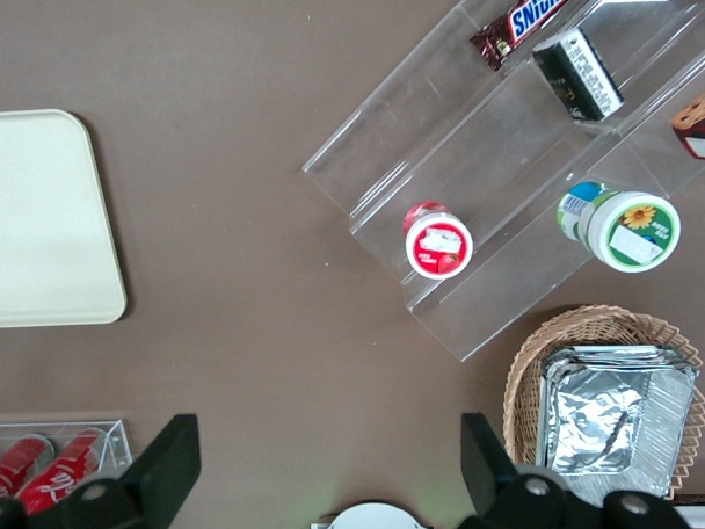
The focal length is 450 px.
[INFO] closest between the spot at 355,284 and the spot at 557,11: spot at 557,11
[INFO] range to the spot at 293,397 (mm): 620
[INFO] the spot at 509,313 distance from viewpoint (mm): 411
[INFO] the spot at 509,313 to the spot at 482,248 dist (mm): 67
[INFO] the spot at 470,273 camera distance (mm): 404
